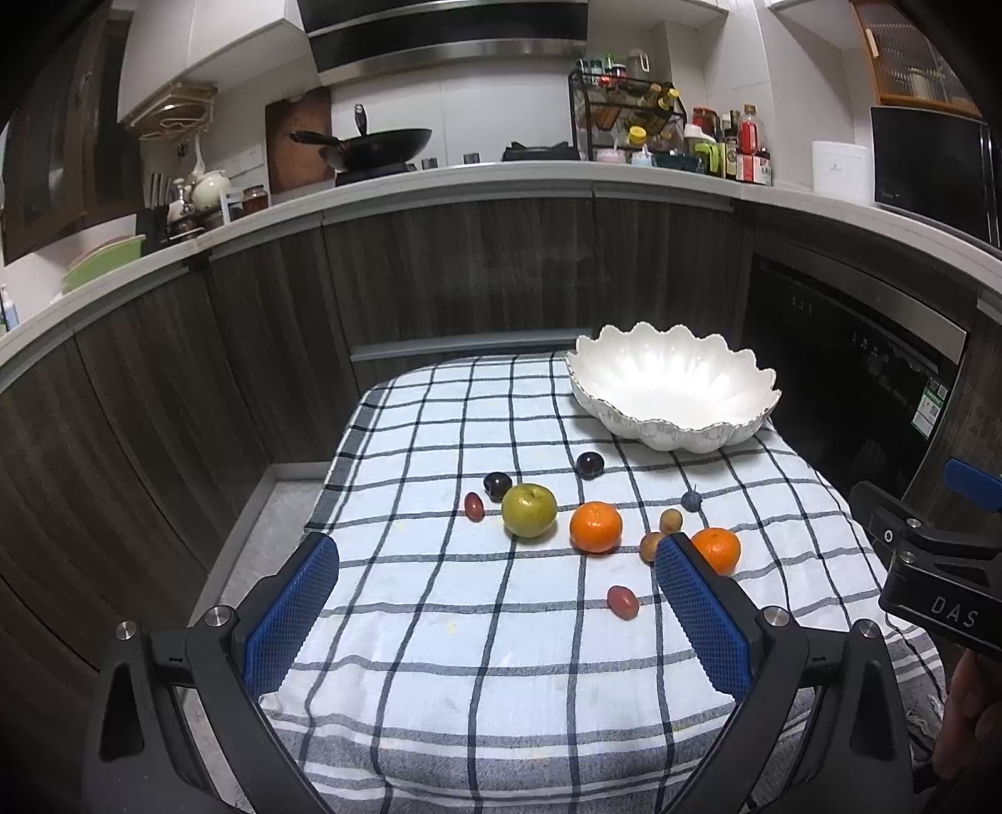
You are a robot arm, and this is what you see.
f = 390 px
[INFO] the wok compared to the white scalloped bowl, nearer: the white scalloped bowl
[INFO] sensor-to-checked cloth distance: 23.2 centimetres
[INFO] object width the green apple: 4.7 centimetres
